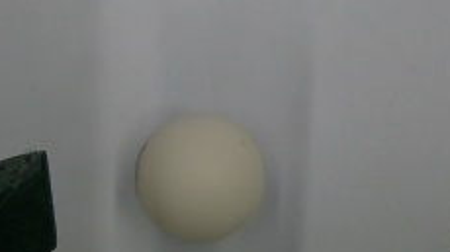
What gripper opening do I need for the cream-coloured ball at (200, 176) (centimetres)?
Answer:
3.9
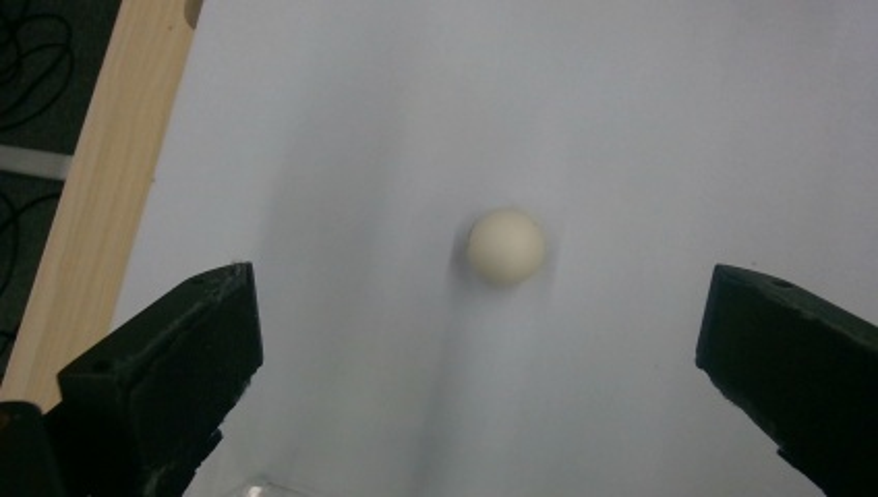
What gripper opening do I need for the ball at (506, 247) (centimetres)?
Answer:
3.9
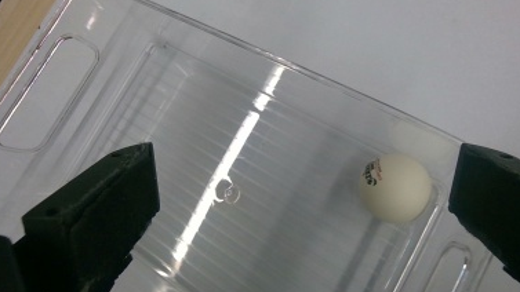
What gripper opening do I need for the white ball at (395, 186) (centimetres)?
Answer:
3.8
